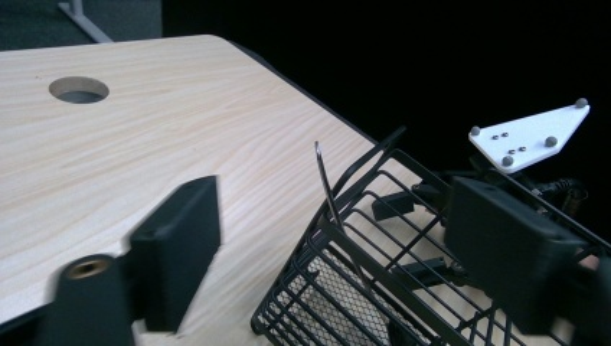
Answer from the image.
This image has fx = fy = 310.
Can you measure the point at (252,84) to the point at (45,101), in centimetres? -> 23.1 cm
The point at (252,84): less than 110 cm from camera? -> Yes
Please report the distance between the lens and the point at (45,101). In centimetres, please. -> 28.6 cm
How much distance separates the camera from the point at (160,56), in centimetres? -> 40.7 cm
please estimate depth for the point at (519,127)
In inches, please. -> 9.3 in
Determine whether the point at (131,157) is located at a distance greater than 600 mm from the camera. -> No
